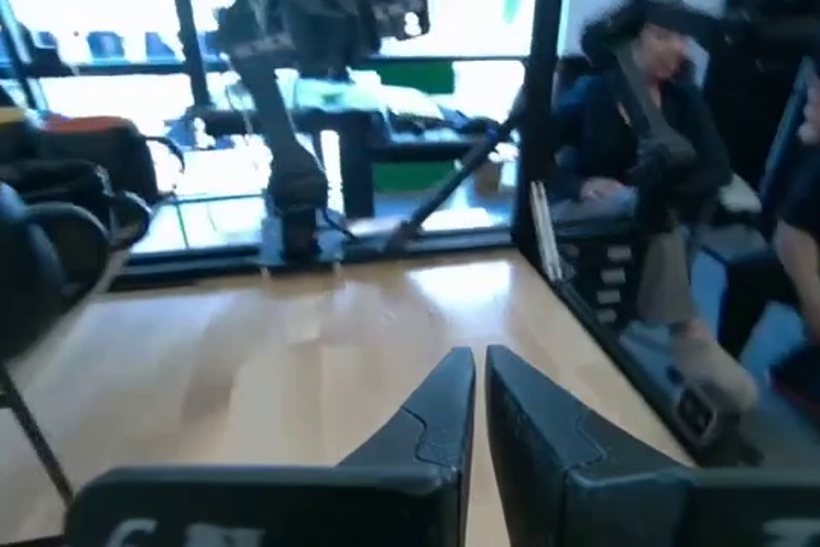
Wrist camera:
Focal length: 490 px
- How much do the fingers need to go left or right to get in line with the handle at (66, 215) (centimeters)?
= 26.7 to the left
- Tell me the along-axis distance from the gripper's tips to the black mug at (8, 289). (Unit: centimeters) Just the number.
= 19.1
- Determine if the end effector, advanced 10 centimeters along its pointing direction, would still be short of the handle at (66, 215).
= Yep.
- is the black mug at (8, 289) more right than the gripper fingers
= Nope.
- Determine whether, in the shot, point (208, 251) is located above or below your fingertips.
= Above.
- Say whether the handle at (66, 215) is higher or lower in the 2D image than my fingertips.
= Higher.
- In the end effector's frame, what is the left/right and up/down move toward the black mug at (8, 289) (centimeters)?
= 27.9 to the left, then 5.7 down
